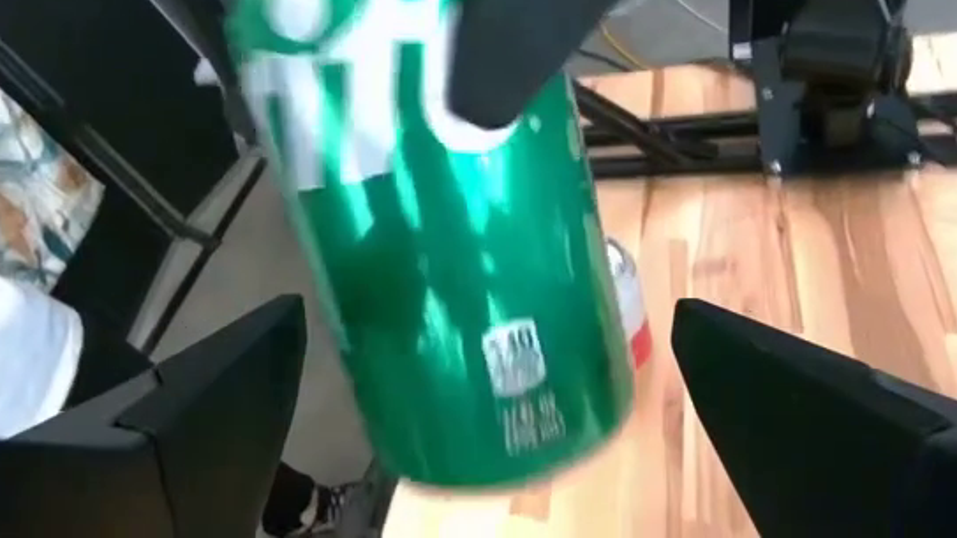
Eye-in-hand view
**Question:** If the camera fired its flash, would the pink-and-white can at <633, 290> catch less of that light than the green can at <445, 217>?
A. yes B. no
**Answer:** A

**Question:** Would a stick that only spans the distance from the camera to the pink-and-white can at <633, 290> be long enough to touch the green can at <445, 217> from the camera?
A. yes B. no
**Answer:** A

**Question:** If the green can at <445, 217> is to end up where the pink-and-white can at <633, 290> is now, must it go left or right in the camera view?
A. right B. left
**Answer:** A

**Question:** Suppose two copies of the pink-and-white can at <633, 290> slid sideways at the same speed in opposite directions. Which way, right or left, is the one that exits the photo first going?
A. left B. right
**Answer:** B

